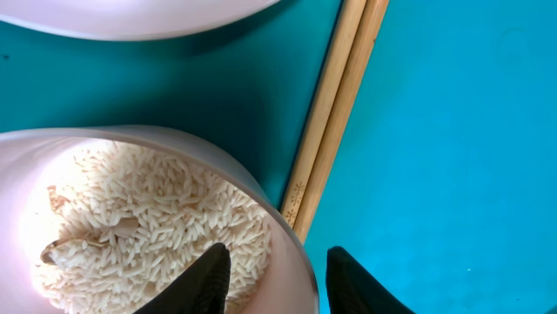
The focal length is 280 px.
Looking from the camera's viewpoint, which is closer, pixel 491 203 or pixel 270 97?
pixel 270 97

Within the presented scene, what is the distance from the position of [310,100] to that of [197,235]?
69mm

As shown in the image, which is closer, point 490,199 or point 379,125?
point 379,125

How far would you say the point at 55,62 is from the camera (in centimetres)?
9.7

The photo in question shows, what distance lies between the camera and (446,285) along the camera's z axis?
0.157m

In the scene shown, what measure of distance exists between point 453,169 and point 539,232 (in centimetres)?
7.1

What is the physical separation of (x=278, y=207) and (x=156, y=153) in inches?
2.16

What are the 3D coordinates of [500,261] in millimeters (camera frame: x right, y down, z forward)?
(123, 57, 155)

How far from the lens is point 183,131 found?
11.0 cm

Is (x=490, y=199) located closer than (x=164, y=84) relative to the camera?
No

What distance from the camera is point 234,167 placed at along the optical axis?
10.3 cm

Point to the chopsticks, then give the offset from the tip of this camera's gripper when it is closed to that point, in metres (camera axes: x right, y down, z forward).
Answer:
(335, 113), offset (0.023, -0.051, 0.014)

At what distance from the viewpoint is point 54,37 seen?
3.70 inches

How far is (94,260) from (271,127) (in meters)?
0.083

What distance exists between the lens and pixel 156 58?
0.327ft

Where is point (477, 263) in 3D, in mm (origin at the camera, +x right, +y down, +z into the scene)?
(109, 58, 153)

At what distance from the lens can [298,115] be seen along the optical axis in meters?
0.113

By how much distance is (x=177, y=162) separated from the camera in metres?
0.106
